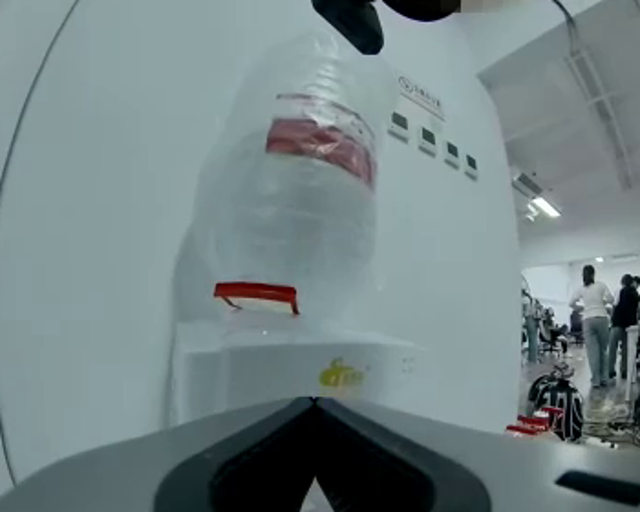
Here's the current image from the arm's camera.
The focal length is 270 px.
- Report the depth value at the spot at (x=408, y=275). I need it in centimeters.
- 76.0 cm
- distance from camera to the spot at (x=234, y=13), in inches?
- 23.0 in
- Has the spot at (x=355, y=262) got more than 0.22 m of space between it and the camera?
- yes
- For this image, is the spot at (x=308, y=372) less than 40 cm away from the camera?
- yes
